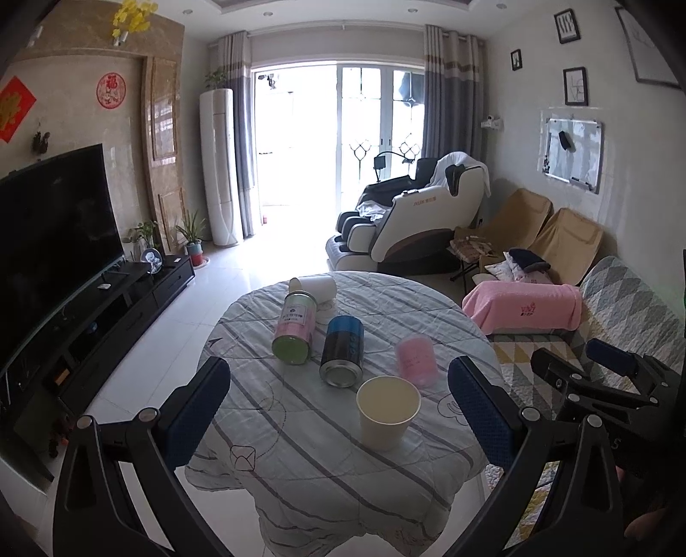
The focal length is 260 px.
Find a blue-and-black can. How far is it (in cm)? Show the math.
Position in the image: (343, 351)
Edge pixels: (322, 351), (363, 352)
Size in pixels = √((363 − 322)² + (352 − 351)²) = 41 px
True size ≈ 6.2 cm
Depth = focal length × true size / size in pixels = 260 × 6.2 / 41 = 39.3 cm
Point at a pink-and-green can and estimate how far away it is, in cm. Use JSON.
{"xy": [294, 328], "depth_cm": 41.6}
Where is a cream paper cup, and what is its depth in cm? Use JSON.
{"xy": [388, 412], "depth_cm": 25.5}
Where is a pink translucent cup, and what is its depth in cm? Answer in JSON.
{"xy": [416, 361], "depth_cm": 36.8}
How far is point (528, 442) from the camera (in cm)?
4.9
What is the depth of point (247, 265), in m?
2.333
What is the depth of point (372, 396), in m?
0.276
